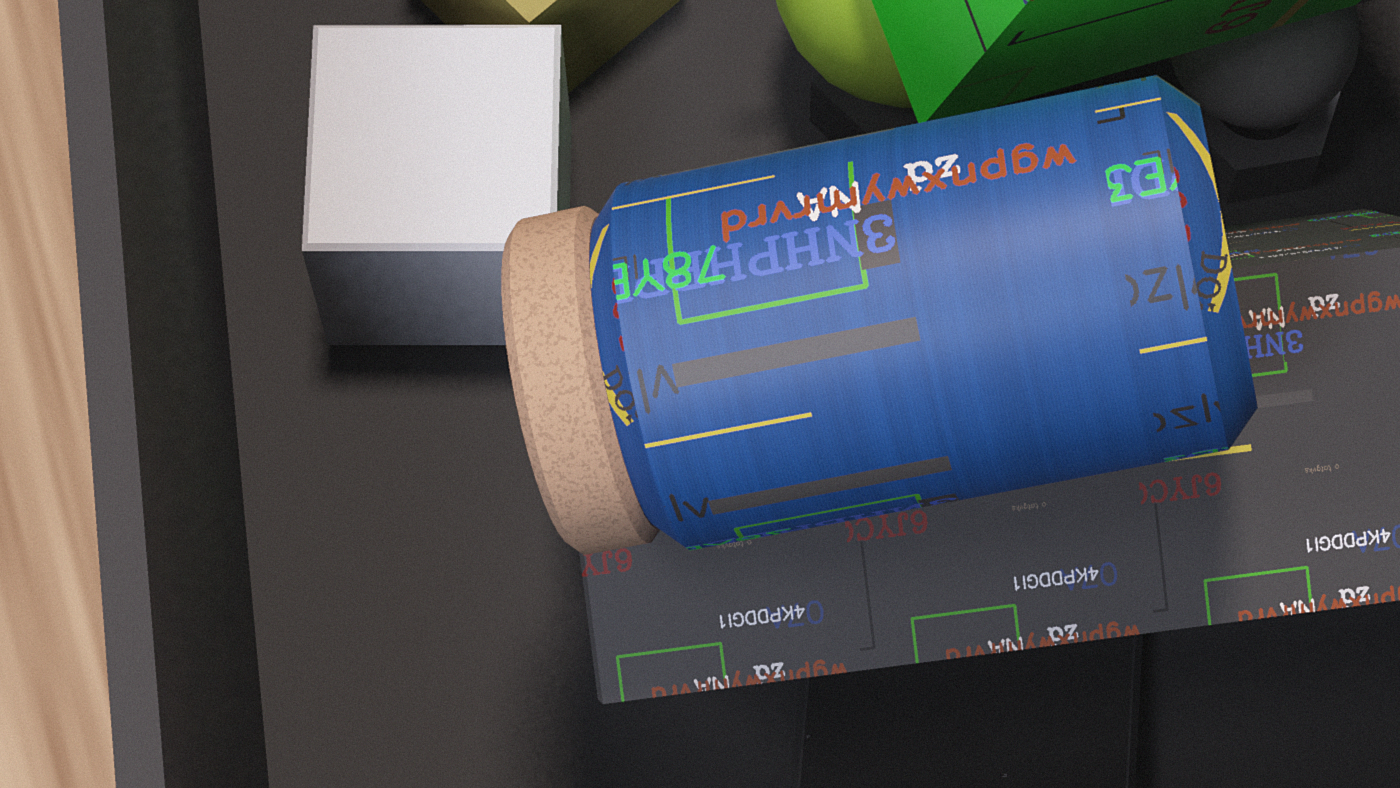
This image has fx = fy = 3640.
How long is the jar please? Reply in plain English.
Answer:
About 11.7 cm.
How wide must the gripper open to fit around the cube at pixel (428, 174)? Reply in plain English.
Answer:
About 5.6 cm across.
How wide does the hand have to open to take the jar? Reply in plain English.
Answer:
Probably around 6.2 cm.
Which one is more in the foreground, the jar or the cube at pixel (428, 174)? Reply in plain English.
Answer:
The nearer one is the jar.
